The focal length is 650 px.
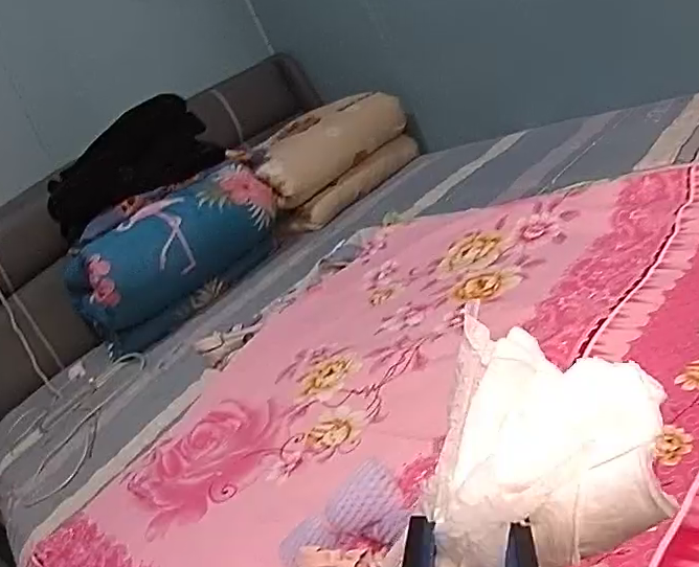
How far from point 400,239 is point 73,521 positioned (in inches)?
34.09

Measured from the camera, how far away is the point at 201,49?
2619 millimetres

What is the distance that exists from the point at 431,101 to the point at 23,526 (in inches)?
74.58

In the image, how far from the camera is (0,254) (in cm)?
201.1

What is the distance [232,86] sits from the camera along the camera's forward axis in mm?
2610

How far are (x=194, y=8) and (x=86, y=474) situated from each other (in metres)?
2.104

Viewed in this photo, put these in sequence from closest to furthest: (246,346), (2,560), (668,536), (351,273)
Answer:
(668,536) → (246,346) → (351,273) → (2,560)

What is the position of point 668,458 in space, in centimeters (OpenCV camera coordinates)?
(26.4, 14.3, 47.5)

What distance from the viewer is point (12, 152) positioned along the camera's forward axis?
216.0 centimetres

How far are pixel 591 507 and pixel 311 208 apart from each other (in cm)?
198.2

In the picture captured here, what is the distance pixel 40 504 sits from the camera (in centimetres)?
117.4

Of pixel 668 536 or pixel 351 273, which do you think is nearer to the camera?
pixel 668 536

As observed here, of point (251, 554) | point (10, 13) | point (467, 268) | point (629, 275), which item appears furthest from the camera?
point (10, 13)

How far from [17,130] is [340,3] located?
1311 mm

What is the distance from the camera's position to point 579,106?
6.060ft

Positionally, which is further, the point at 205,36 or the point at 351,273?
the point at 205,36

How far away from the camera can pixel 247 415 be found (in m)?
1.025

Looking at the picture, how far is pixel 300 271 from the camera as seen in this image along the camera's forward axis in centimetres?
170.3

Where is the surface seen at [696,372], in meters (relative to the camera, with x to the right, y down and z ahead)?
(0.329, 0.080, 0.546)

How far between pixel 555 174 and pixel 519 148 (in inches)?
17.25

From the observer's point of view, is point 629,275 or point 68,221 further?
point 68,221

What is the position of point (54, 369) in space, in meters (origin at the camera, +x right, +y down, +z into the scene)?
(-1.029, 0.261, 2.049)

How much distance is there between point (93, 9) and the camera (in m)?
2.333
